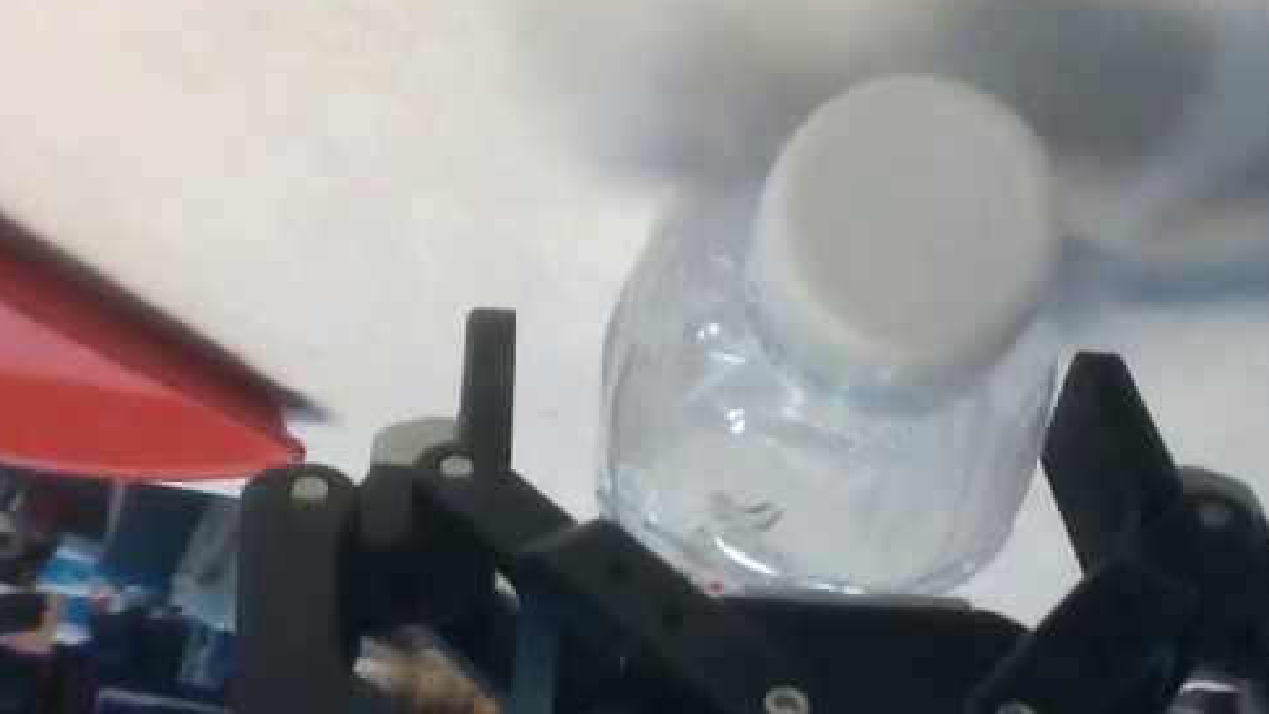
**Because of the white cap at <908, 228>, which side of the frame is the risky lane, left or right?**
Right.

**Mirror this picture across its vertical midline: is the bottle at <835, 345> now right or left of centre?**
Left.

